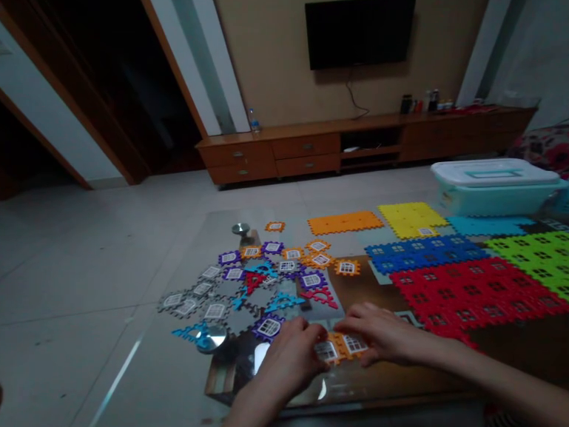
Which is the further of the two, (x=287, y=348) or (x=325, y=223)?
(x=325, y=223)

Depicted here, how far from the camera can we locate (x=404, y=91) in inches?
76.89

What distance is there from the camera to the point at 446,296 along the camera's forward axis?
397 millimetres

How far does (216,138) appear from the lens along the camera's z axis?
1.977m

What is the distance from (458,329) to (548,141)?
123.9 cm

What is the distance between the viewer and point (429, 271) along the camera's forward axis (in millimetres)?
452

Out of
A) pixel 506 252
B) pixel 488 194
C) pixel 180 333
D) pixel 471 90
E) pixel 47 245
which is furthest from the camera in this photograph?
pixel 471 90

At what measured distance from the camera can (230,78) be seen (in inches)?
65.64

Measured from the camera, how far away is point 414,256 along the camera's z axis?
1.624 ft

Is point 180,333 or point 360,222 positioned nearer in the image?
point 180,333

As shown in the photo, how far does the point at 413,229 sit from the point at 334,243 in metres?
0.216

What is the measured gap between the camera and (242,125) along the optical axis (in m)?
1.918

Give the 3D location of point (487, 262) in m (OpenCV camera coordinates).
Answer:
(0.424, 0.134, 0.454)

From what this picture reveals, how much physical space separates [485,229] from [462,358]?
1.543 ft

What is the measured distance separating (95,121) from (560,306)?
2.839 metres

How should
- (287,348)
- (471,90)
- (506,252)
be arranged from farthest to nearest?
1. (471,90)
2. (506,252)
3. (287,348)

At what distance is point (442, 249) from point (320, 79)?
75.45 inches

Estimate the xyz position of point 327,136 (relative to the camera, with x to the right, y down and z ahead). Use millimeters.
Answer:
(323, -744, 1704)

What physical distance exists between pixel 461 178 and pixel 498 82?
2200 mm

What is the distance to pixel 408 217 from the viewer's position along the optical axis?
24.99 inches

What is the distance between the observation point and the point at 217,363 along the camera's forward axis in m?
0.429

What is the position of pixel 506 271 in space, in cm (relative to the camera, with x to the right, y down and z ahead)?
(43.8, 15.3, 42.8)

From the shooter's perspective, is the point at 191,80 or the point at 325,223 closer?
the point at 325,223
